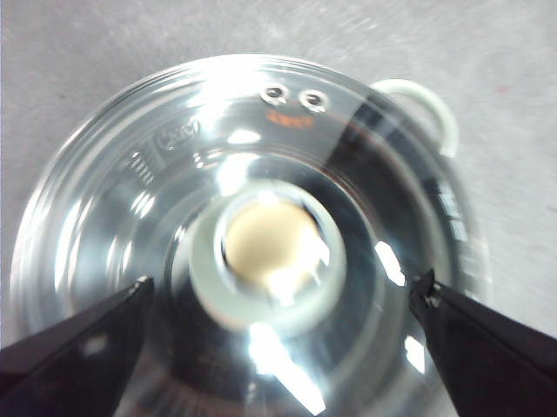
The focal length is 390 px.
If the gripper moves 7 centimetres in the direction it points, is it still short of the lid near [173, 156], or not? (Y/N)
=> Y
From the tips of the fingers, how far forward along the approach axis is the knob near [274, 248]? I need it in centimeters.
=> Around 3 centimetres
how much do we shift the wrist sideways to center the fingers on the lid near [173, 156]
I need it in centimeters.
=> 7 centimetres left
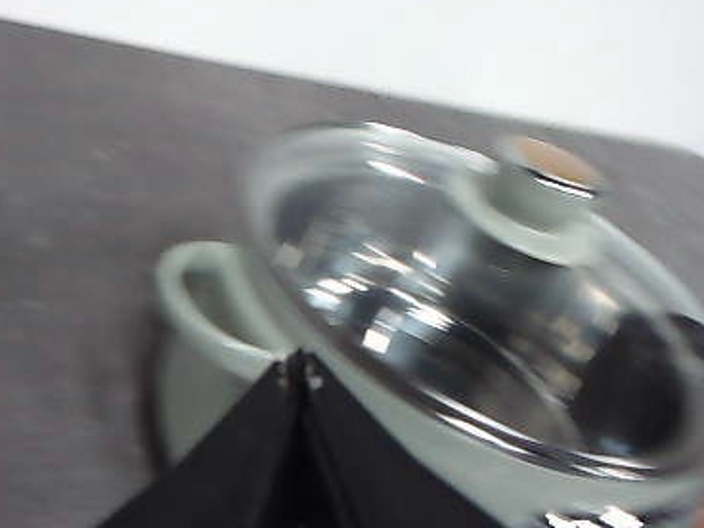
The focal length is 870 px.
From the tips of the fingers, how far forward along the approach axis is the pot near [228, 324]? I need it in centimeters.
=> Around 19 centimetres
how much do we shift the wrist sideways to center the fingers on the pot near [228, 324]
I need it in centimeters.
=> 3 centimetres left
